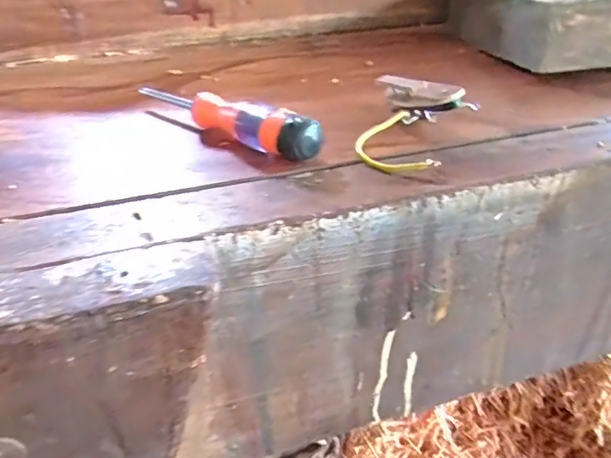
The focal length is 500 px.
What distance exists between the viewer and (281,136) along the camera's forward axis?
12.33 inches

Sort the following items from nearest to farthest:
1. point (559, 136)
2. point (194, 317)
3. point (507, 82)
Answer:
point (194, 317)
point (559, 136)
point (507, 82)

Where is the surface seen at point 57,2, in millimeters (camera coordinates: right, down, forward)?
(-264, -242, 535)

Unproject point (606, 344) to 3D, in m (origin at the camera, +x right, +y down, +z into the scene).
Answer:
(0.264, 0.101, 0.430)

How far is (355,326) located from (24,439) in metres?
0.191

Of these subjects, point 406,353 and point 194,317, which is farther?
point 406,353

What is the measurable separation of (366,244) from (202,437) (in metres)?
0.178

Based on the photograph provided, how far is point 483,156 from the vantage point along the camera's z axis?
32.1 centimetres

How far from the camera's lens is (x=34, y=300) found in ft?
0.731

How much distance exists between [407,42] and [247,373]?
1.370ft

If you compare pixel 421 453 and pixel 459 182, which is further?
pixel 421 453

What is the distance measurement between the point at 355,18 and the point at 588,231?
0.429 meters

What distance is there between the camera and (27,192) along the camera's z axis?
0.304m

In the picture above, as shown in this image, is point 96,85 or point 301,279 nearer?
point 301,279

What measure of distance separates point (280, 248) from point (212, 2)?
0.420m

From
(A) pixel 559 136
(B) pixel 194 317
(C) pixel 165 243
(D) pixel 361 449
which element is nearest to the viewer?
(B) pixel 194 317

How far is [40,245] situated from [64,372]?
72mm

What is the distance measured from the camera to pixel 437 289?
32.9cm

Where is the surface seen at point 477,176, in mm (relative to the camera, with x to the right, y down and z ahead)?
(105, -32, 302)

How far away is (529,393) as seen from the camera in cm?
65.7

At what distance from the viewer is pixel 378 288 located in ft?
1.035

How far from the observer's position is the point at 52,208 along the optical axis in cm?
28.7

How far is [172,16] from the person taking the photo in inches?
22.74
